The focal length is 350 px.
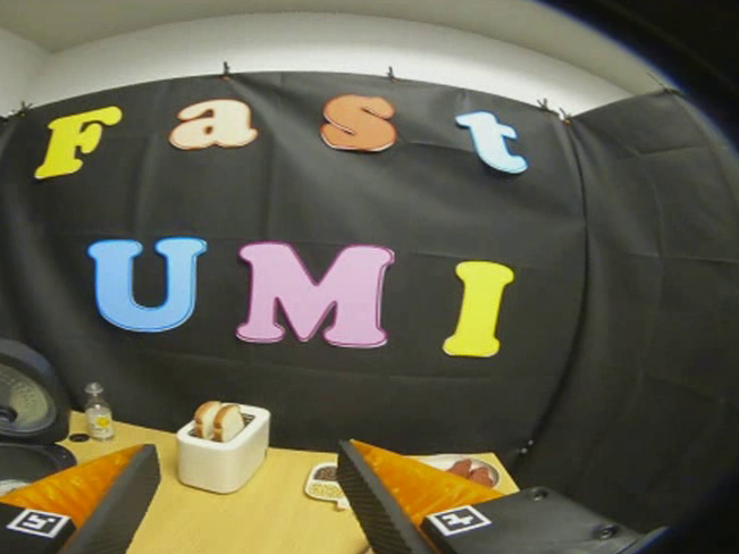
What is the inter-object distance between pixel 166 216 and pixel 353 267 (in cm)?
46.7

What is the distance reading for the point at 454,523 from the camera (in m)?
0.067

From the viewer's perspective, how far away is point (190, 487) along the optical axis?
47.2 cm

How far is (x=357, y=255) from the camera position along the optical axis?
0.771m

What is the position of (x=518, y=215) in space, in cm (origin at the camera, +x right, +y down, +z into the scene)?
(42.6, -20.2, 83.5)

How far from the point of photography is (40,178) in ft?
1.986

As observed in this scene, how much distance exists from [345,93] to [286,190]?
368mm

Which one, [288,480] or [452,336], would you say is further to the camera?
[452,336]

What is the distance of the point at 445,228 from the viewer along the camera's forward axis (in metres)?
0.805

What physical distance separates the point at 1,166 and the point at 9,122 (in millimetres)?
223

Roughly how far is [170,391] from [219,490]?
37.2 centimetres

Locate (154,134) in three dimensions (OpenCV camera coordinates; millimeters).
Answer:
(-506, -465, 703)

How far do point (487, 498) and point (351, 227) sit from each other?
2.362 ft

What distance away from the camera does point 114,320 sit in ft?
2.270

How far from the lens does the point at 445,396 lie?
80.6 centimetres

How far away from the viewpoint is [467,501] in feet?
0.279

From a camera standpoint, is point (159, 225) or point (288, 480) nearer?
point (288, 480)

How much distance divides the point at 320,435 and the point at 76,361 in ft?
2.393

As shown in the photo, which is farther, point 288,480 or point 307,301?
point 307,301

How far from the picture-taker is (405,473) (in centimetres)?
10.9

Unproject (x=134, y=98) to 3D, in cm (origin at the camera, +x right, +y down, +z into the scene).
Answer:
(-57.9, -64.4, 68.1)
